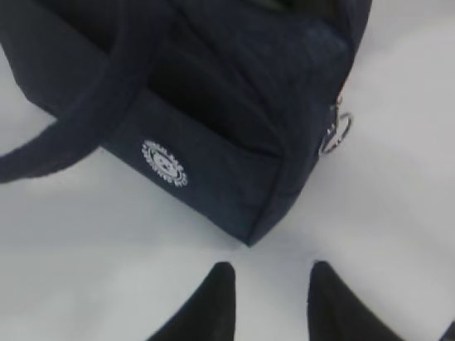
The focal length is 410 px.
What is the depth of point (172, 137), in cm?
21.4
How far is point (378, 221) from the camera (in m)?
0.298
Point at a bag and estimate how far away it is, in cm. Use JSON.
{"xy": [210, 93], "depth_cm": 16.5}
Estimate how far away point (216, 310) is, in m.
0.088
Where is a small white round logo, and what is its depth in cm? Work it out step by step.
Location: (164, 164)
Edges: (144, 143), (186, 185)
Span in the image = √((186 - 144)² + (185 - 143)²) = 59 px
Physical span ≈ 3.7 cm
Depth = focal length × physical span / span in the image = 410 × 3.7 / 59 = 25.7 cm
